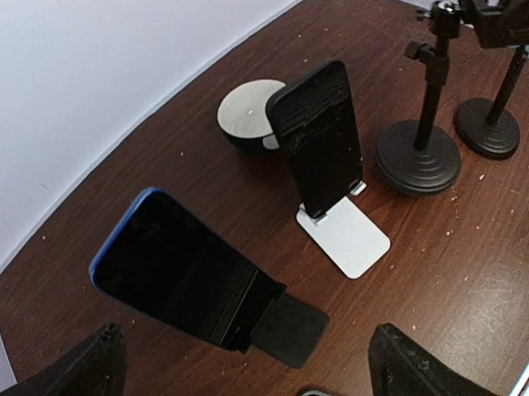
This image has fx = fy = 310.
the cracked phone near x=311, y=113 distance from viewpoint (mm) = 213
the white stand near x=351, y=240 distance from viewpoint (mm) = 342
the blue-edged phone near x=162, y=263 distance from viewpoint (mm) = 180
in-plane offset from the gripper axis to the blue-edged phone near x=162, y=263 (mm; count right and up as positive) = (-52, -30)
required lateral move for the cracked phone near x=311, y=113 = right
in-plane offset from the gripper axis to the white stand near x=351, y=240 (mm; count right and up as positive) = (121, -112)
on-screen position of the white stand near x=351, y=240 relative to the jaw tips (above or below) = above
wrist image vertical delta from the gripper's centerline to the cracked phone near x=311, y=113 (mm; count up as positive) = 47
